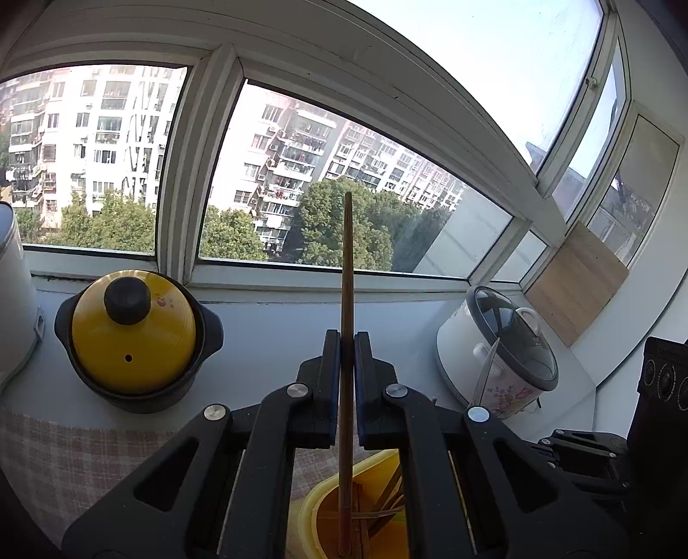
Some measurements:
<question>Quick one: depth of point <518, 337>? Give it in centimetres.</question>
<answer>39.6 centimetres</answer>
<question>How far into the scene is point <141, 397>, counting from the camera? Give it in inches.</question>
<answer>6.2 inches</answer>
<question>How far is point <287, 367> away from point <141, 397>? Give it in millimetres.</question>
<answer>215 millimetres</answer>
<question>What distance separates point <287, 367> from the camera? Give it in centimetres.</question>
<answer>34.9 centimetres</answer>
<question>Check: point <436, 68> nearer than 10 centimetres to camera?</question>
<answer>No</answer>
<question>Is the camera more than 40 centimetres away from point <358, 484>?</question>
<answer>No</answer>
